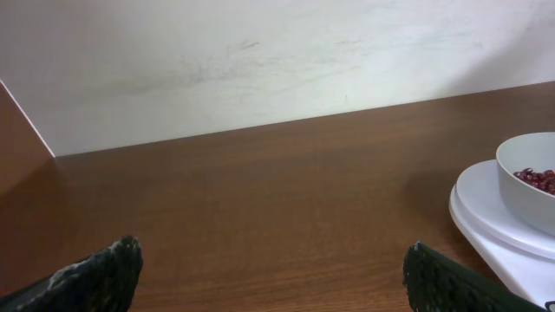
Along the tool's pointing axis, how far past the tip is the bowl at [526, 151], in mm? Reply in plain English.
The forward offset of the bowl at [526, 151] from the gripper's fingertips along the tool axis is 189 mm.

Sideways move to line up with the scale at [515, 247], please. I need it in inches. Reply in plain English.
Measured sideways from the fingers, the position of the scale at [515, 247] is 8.1 in to the right.

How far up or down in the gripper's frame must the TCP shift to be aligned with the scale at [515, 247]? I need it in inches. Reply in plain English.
In the gripper frame, the vertical correction needed to align with the scale at [515, 247] is 4.1 in down.

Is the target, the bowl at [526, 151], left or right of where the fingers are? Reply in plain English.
Horizontally, the bowl at [526, 151] is offset from the gripper to the right.

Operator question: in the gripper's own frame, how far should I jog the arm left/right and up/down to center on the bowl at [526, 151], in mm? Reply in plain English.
The sideways and vertical offset from the gripper's axis to the bowl at [526, 151] is 255 mm to the right and 48 mm down.

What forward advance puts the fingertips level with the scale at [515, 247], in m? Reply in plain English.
In the pointing direction, the distance still to close between the jaws and the scale at [515, 247] is 0.111 m.

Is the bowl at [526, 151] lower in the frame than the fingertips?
No.

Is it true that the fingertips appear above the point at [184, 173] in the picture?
No.

